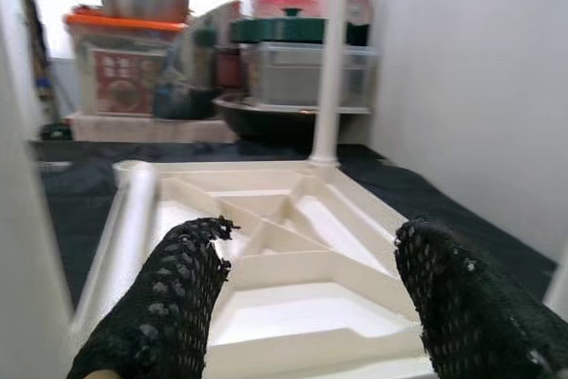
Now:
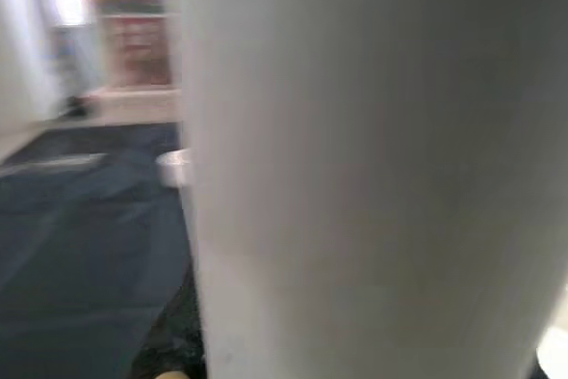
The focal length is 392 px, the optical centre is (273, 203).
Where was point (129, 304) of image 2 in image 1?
[83, 258]
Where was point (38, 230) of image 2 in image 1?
hidden
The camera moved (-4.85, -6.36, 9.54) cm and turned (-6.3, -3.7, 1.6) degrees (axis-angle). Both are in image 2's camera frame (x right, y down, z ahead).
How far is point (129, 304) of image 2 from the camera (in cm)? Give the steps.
In image 1: (83, 258)
Lens distortion: small
With the camera's turn undone = (83, 258) rotated by (6.3, 3.7, -1.6) degrees = (116, 218)
Disparity in y = 218 - 304 = -86 px
Pixels from centre = 218 - 203 = 15 px
Depth = (focal length * move down - pixels from centre * move ahead) / disparity = (392 * (-6.36) - 15 * 9.54) / (-86) = (-2493.12 - 143.1) / (-86) = -2636.22 / (-86) = 30.7 cm
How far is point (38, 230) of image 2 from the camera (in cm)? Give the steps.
In image 1: hidden, so can't triangulate
Depth ≈ 40.7 cm
